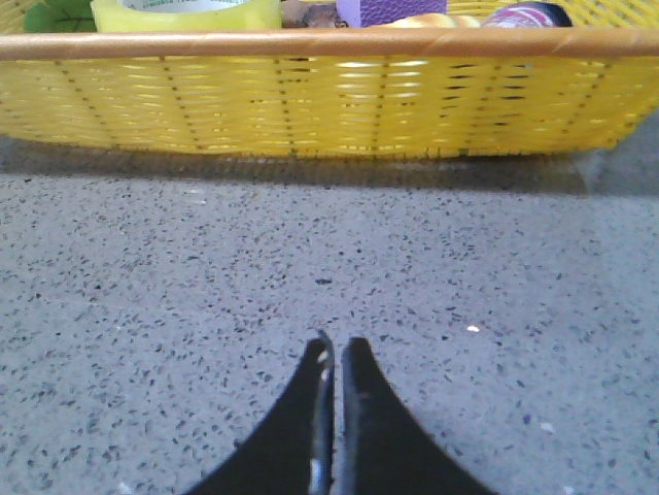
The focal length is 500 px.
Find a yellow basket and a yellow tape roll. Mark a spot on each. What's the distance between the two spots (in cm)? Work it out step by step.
Yellow basket: at (424, 93), depth ≈ 20.2 cm
Yellow tape roll: at (230, 18), depth ≈ 28.2 cm
Difference across the image ≈ 11.3 cm
Depth difference = 28.2 − 20.2 = 8.0 cm
Straight-line distance = √(difference across the image² + depth difference²) = √(11.3² + 8.0²) = 13.8 cm
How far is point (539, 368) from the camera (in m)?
0.162
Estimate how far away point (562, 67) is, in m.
0.186
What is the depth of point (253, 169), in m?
0.257
